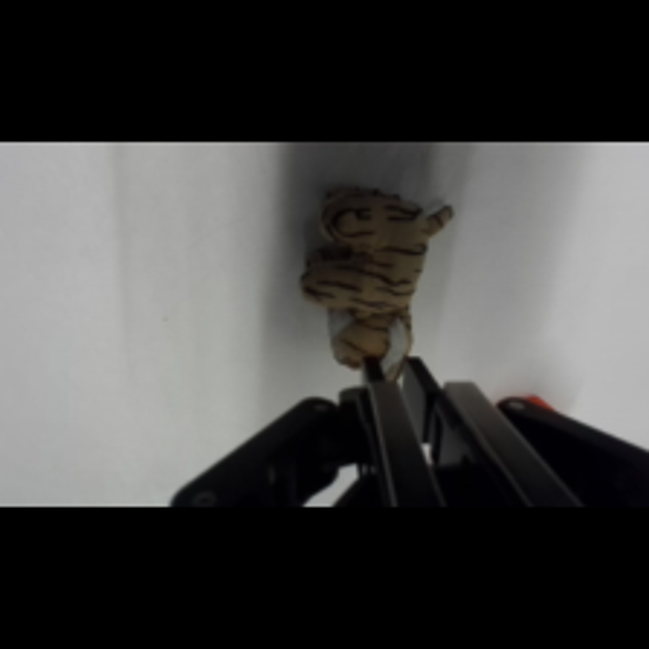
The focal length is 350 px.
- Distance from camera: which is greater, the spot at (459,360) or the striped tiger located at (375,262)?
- The farther one is the spot at (459,360).
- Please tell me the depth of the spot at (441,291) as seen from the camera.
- About 29.4 centimeters from the camera.
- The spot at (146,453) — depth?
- About 32.0 centimeters.
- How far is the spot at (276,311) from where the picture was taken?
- It's 29.0 centimeters away.
